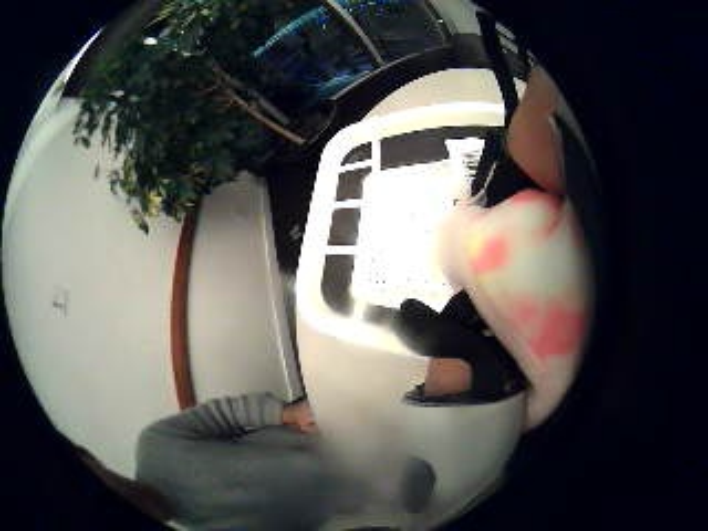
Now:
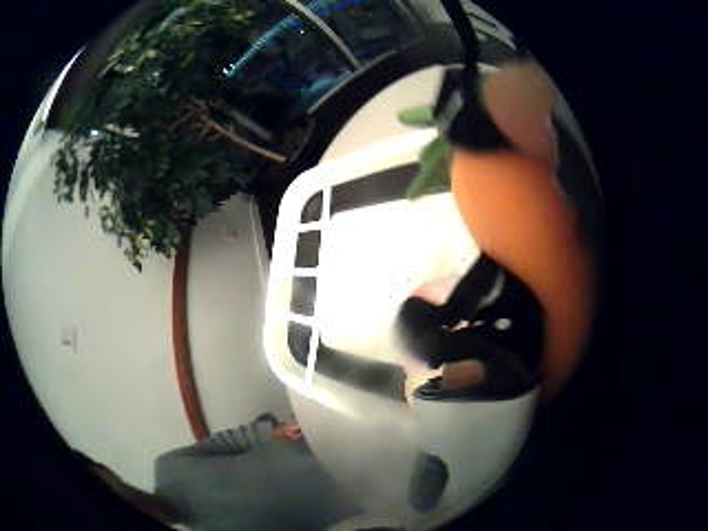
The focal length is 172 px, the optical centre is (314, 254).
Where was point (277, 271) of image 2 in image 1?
[319, 205]
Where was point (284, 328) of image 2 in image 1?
[321, 264]
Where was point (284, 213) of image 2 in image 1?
[328, 157]
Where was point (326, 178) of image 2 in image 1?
[373, 129]
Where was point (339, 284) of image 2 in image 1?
[389, 217]
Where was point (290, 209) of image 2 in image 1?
[335, 154]
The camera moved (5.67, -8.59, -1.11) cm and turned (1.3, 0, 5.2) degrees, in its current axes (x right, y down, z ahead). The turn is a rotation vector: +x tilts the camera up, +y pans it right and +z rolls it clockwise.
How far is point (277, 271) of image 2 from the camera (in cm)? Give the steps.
Match in image 1: (319, 205)
Lens distortion: small
Corrected for the turn = (319, 205) rotated by (-1.3, 0, -5.2) degrees = (315, 209)
Shift in y = 209 - 271 = -62 px
Pixels from centre = 209 - 254 = -45 px
Depth = (focal length · move down - pixels from centre · move ahead) / shift = (172 · (-8.59) - (-45) · (-1.11)) / (-62) = (-1477.48 - 49.95) / (-62) = -1527.43 / (-62) = 24.6 cm
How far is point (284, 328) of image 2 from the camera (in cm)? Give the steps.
Match in image 1: (321, 264)
Lens distortion: small
Corrected for the turn = (321, 264) rotated by (-1.3, 0, -5.2) degrees = (322, 267)
Shift in y = 267 - 328 = -61 px
Pixels from centre = 267 - 254 = 13 px
Depth = (focal length · move down - pixels from centre · move ahead) / shift = (172 · (-8.59) - 13 · (-1.11)) / (-61) = (-1477.48 - (-14.43)) / (-61) = -1463.05 / (-61) = 24.0 cm
